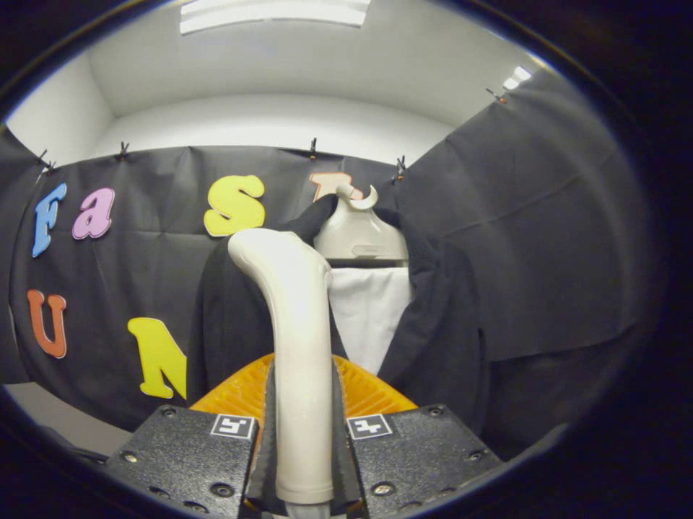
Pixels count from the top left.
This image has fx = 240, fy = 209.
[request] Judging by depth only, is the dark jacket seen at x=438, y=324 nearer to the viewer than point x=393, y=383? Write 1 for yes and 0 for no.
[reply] 0
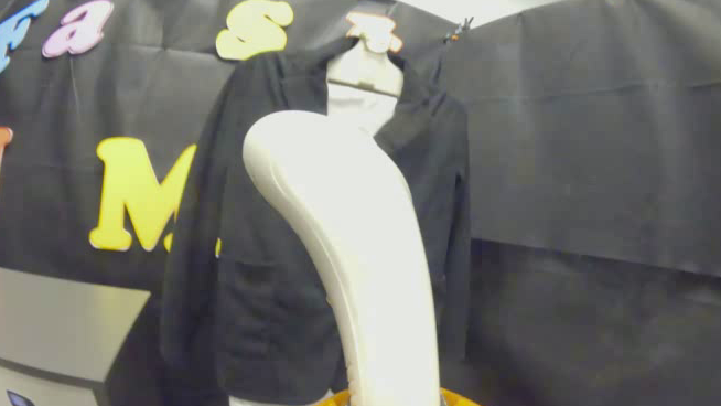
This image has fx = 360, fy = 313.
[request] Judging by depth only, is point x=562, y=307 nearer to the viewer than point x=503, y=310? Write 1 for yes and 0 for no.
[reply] 1
